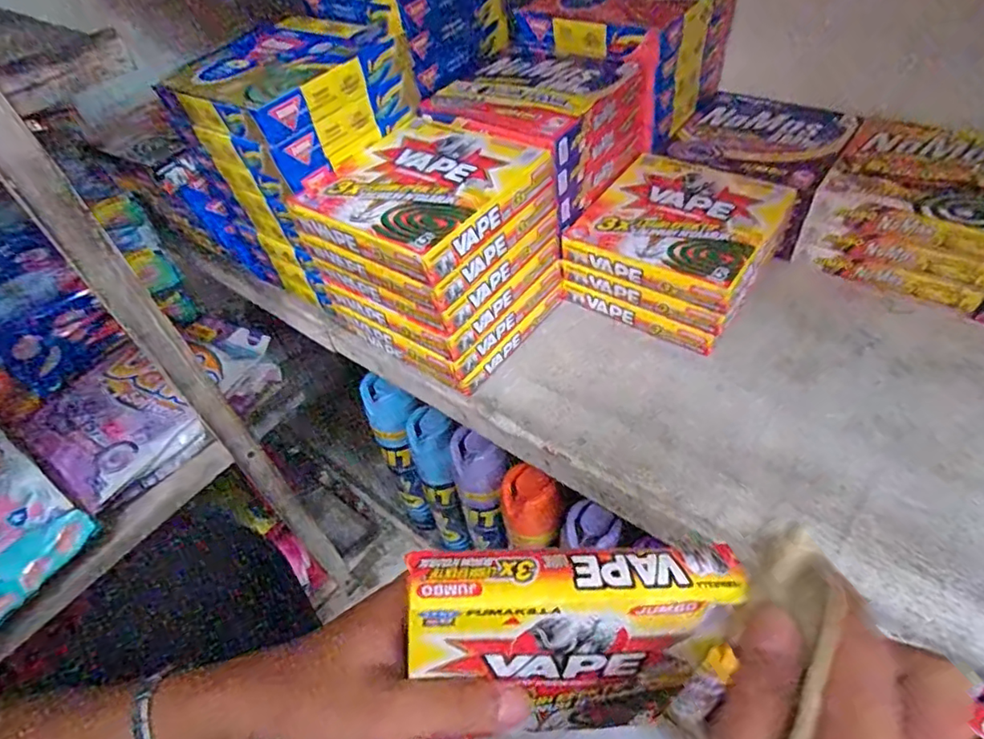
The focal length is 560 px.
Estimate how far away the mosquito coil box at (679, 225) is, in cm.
44.2
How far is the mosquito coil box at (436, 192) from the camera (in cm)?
38.6
